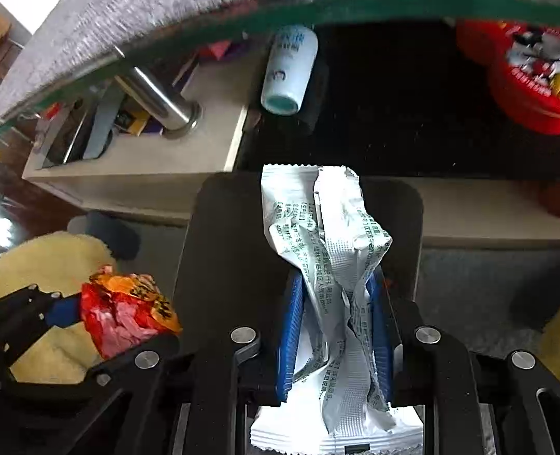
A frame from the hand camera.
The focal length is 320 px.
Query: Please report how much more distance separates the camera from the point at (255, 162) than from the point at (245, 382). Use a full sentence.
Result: In this image, the point at (255, 162) is behind the point at (245, 382) by roughly 0.219 meters.
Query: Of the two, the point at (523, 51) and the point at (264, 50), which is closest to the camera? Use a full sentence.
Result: Between the point at (523, 51) and the point at (264, 50), the one closer to the camera is the point at (523, 51).
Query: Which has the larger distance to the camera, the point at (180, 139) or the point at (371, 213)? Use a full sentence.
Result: Of the point at (180, 139) and the point at (371, 213), the one sitting further away is the point at (180, 139).
